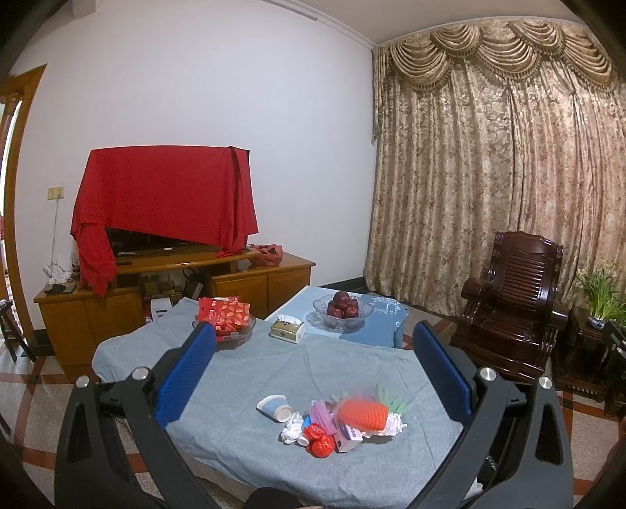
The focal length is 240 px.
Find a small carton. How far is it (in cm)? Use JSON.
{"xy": [348, 433], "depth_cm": 41.1}
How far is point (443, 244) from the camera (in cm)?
225.2
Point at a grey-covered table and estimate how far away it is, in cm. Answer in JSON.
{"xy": [243, 396], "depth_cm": 57.4}
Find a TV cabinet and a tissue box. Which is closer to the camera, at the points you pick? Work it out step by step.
TV cabinet: pixel (117, 316), depth ≈ 101.0 cm
Tissue box: pixel (288, 330), depth ≈ 88.3 cm
Compare the depths: 88.3 < 101.0
Answer: tissue box
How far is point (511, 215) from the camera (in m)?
1.605
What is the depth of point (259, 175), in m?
1.912
